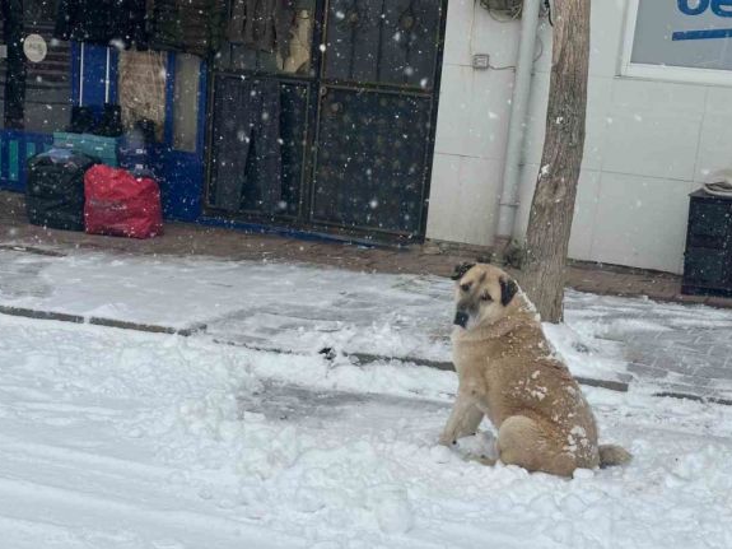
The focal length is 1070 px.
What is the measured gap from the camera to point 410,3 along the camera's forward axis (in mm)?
12237

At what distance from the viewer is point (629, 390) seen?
756 centimetres

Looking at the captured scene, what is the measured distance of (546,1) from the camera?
11414 mm

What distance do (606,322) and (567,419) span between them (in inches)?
154

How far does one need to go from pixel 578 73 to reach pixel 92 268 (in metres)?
5.03

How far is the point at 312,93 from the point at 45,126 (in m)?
3.83

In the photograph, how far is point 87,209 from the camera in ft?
40.9

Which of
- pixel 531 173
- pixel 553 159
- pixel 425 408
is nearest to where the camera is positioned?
pixel 425 408

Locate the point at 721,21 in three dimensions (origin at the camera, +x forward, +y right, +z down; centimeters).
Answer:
(1120, 374, -267)

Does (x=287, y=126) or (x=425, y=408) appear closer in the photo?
(x=425, y=408)

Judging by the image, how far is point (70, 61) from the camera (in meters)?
13.8

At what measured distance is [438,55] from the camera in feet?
40.2

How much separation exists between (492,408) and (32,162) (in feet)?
28.1

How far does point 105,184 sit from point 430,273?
3.98m

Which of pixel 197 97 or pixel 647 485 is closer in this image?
pixel 647 485

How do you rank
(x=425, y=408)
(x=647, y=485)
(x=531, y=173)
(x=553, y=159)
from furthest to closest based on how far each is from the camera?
1. (x=531, y=173)
2. (x=553, y=159)
3. (x=425, y=408)
4. (x=647, y=485)

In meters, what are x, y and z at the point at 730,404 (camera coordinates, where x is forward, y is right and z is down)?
(7.37, 2.52, 0.90)

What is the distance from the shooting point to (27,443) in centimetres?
569

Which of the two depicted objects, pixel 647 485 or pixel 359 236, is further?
pixel 359 236

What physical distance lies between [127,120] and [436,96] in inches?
159

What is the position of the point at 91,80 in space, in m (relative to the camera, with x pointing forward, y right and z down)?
(13.75, -3.53, -2.48)

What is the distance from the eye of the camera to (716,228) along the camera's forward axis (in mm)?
10403

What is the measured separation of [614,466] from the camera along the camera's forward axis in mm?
5843
